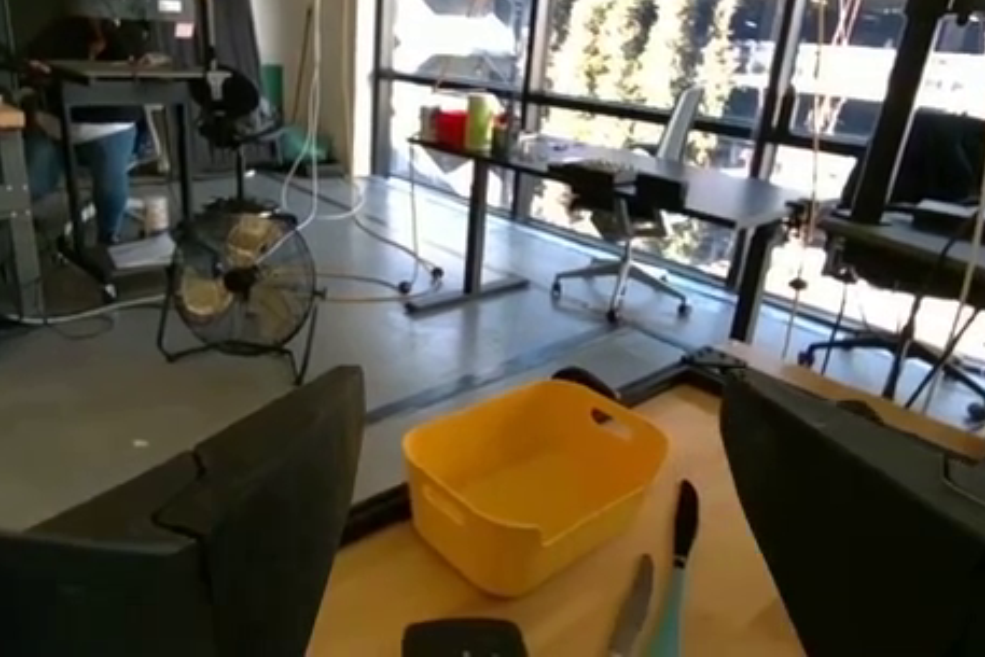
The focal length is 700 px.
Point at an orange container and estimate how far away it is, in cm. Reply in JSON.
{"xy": [535, 466], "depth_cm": 66.1}
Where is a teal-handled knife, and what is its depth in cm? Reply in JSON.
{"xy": [688, 502], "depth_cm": 63.6}
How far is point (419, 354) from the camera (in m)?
2.71
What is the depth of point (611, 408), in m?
0.65
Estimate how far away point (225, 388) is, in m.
2.35
